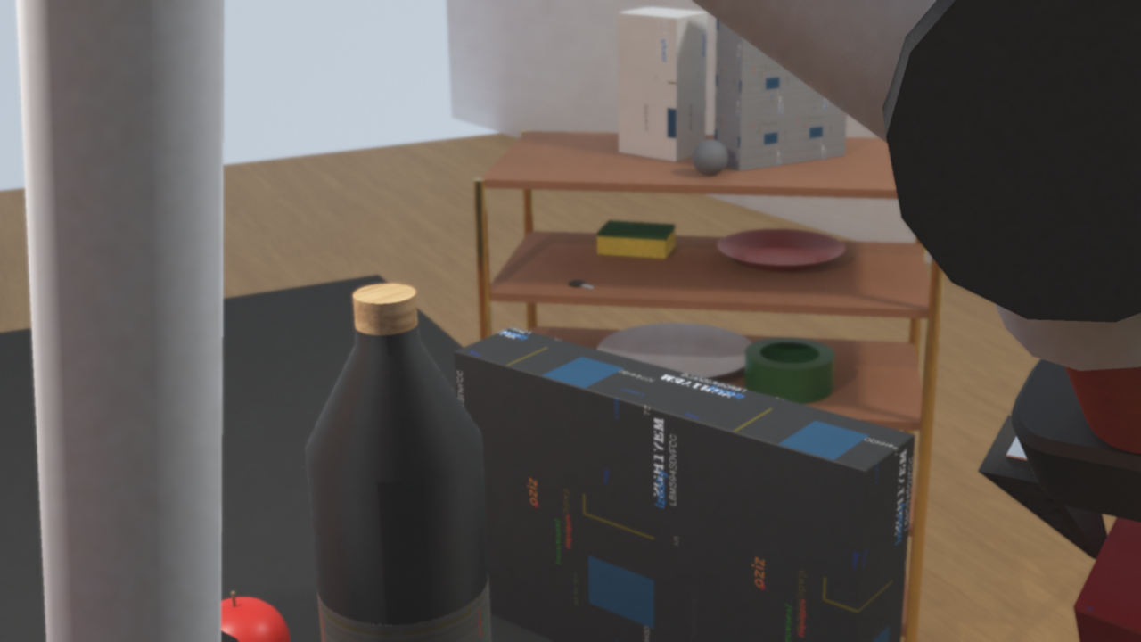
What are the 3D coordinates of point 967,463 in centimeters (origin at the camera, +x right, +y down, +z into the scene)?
(73.8, 26.4, 261.2)

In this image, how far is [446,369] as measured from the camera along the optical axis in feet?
4.683

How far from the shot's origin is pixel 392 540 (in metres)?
0.671

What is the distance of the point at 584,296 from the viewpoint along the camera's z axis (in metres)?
1.727

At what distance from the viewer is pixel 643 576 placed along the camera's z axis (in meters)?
0.882

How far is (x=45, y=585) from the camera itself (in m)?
0.575

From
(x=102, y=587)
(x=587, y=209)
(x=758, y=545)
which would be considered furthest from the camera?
(x=587, y=209)

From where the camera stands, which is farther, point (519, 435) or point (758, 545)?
point (519, 435)

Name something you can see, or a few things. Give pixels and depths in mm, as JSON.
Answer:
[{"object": "box", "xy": [680, 503], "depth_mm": 845}]

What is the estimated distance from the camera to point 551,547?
92.8cm

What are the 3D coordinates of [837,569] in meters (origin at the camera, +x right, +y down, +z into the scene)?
(0.149, 0.138, 0.784)

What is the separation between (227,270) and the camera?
12.546ft

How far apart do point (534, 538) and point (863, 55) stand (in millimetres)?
620

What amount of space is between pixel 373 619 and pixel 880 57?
427 millimetres

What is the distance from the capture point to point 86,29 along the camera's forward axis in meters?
0.475

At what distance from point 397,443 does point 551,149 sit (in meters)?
1.218

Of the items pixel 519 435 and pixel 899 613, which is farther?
pixel 519 435

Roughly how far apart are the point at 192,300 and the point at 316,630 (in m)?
0.497
